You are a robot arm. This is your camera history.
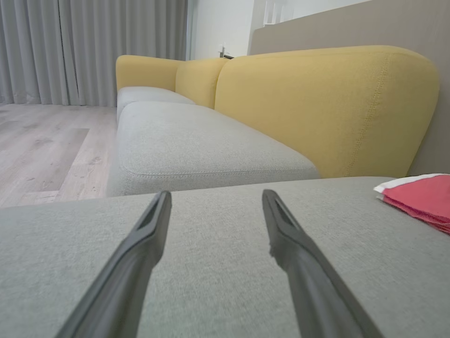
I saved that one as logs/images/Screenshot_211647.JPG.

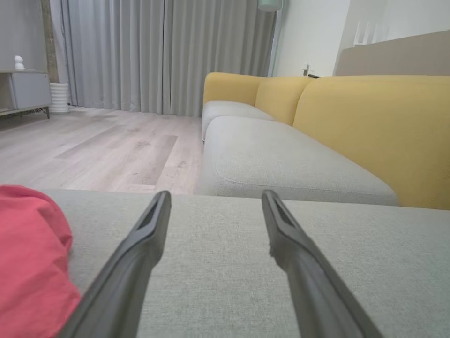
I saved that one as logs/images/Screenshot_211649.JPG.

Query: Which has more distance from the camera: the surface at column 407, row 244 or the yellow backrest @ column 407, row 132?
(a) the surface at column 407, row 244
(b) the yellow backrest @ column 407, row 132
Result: b
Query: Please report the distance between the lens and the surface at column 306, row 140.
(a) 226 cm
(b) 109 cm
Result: b
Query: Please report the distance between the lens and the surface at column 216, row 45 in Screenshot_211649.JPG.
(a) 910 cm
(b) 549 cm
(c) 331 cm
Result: c
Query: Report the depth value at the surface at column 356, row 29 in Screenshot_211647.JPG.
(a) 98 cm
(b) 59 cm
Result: a
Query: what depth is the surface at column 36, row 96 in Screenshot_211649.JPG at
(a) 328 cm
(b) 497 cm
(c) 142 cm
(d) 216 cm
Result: d
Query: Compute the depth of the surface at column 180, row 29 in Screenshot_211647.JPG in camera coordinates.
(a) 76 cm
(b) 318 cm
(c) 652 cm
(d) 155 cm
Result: b
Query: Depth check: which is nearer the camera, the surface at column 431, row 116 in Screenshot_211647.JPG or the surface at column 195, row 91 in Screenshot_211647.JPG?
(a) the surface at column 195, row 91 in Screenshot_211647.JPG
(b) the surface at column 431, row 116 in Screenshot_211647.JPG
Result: b
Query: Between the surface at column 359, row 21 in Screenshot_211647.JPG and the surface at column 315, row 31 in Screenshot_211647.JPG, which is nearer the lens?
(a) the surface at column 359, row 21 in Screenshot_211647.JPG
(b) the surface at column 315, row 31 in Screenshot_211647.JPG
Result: a
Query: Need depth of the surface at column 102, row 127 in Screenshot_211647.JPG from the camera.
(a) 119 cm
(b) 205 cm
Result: b
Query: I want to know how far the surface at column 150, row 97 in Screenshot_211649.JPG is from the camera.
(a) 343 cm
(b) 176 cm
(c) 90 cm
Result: a
